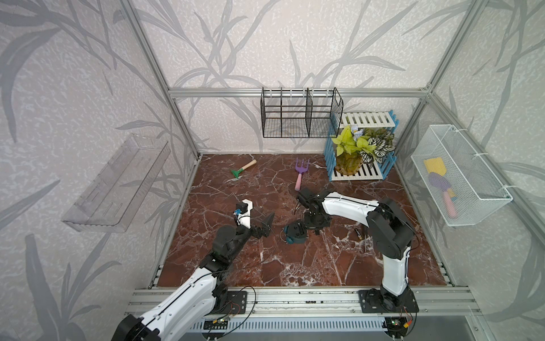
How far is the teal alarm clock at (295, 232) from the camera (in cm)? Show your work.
Real span ≈ 9.0 cm
Opposite edges: (295, 221), (295, 243)
Apparent span = 243 - 221 = 22 px
Focal length ≈ 210 px
Depth = focal length · real span / apparent span = 210 · 9.0 / 22 = 85.9 cm
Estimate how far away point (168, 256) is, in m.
0.862
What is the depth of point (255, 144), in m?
1.232
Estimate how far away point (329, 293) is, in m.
0.781
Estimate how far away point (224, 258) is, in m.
0.614
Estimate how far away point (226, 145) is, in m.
1.233
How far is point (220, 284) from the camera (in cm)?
61.8
